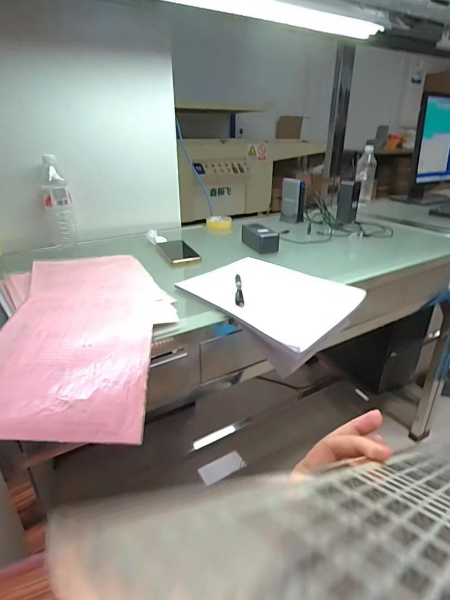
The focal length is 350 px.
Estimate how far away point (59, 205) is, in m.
0.88
